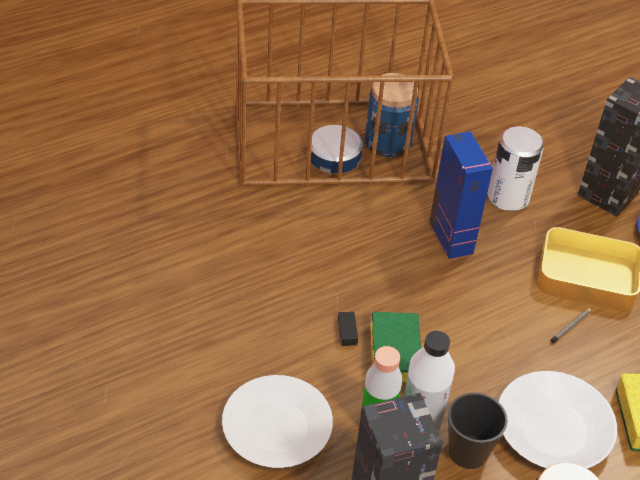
(1) Range to the plate seen at column 277, row 421? I need it in feet.
Solution: 4.8
(2) Tell me the distance from the viewpoint to the box seen at column 615, row 152. I need it in feet.
Solution: 5.6
(3) Quick one: how much further out is the tray seen at column 590, row 269 than point column 449, row 451? I need it in feet.
Solution: 0.8
(4) What depth would a depth sensor at the camera report for the can seen at column 330, row 149? I need it in feet.
Solution: 5.9
